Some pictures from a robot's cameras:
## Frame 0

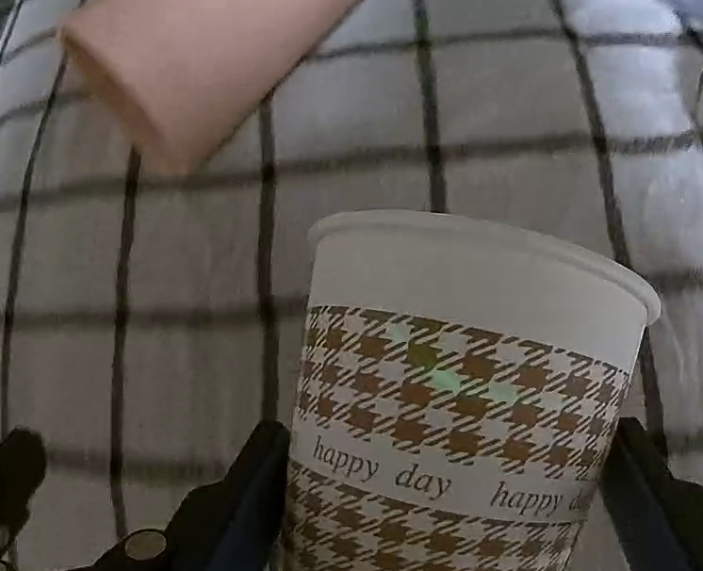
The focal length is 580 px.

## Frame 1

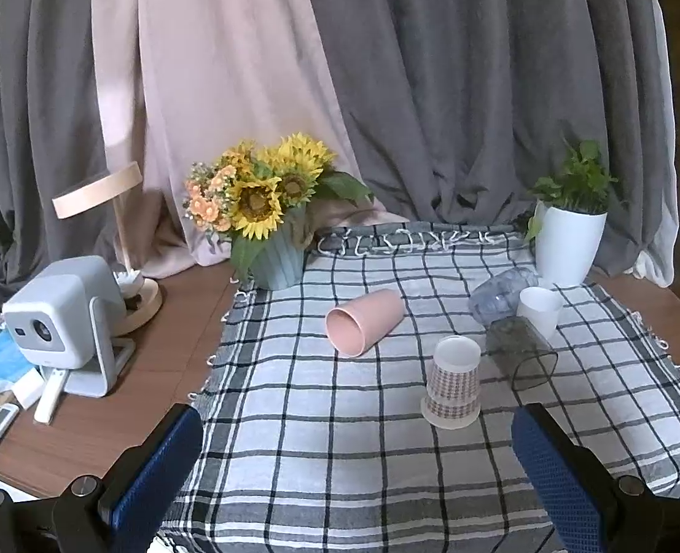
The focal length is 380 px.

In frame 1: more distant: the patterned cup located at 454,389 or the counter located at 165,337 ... The counter.
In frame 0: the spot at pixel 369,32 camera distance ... 21.8 cm.
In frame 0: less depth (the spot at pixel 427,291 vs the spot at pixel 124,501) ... The spot at pixel 427,291.
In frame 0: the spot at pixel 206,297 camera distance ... 19.8 cm.
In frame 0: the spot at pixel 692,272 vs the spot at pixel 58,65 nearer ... The spot at pixel 692,272.
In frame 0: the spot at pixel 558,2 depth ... 20.7 cm.
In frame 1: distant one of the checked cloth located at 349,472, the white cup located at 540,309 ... The white cup.
